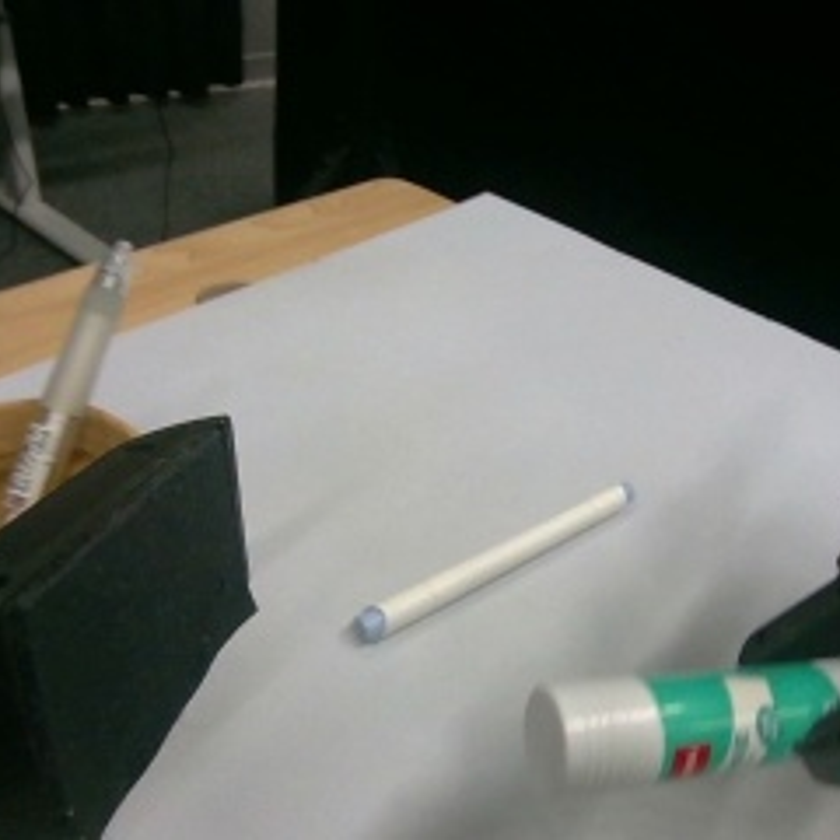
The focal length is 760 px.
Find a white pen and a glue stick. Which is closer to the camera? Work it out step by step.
White pen: at (456, 582), depth ≈ 29.4 cm
Glue stick: at (624, 729), depth ≈ 17.5 cm
Comparison: 17.5 < 29.4
Answer: glue stick
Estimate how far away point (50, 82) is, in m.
1.945
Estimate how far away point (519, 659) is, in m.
0.285
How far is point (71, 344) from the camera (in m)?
0.220
